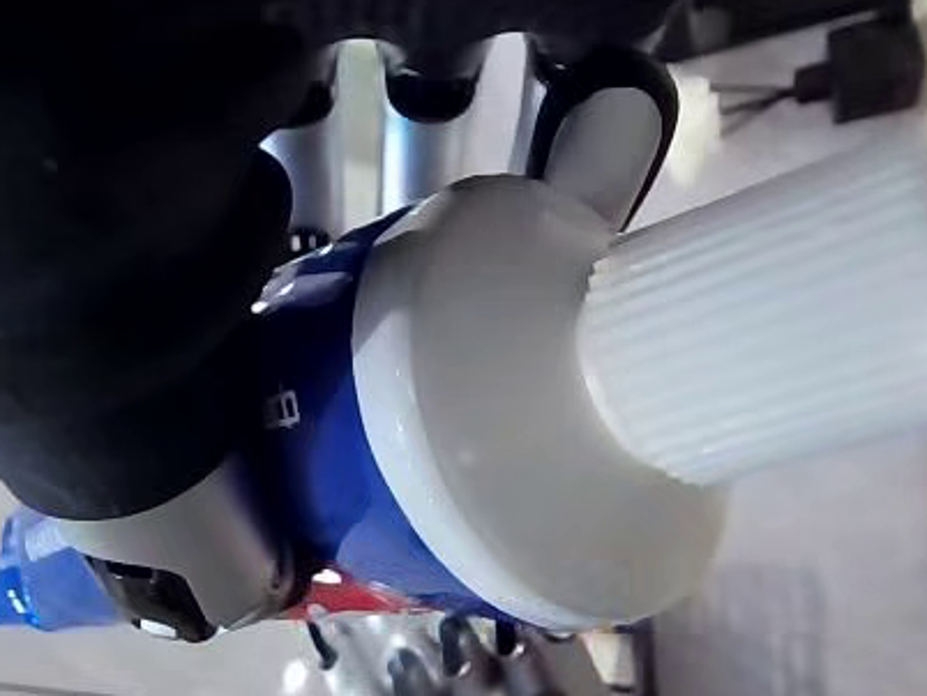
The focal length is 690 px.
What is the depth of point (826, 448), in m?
0.07
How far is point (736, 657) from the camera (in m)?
0.59
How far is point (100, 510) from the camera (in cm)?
7.7
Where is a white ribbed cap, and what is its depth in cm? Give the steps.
Pixel: (840, 303)
Endpoints: (757, 188), (843, 446)
Apparent size = sqrt((843 - 757)^2 + (446 - 188)^2) = 272 px
Real size: about 2.6 cm
Depth = focal length * real size / apparent size = 690 * 2.6 / 272 = 6.6 cm
